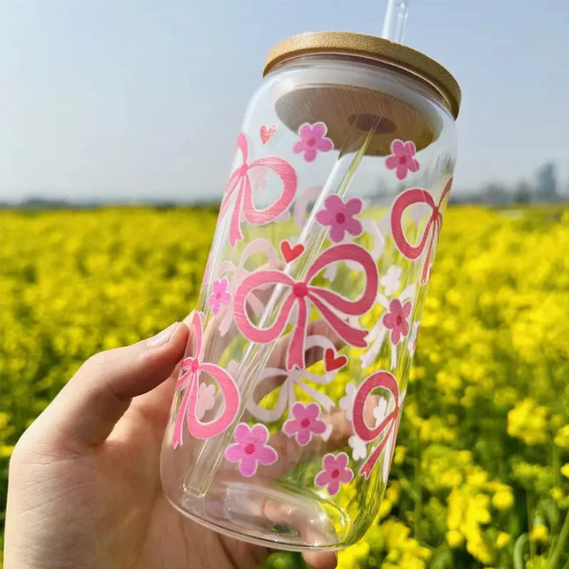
spatial distance the bamboo lid seen at 361,98 to the glass cup seen at 315,293 (mm) = 63
measured depth of the bamboo lid (mm) = 349
measured depth of the glass cup (mm) = 352
the point at 347,79 depth estimate (mm) = 348
depth reading for the point at 249,230 (mm) = 364
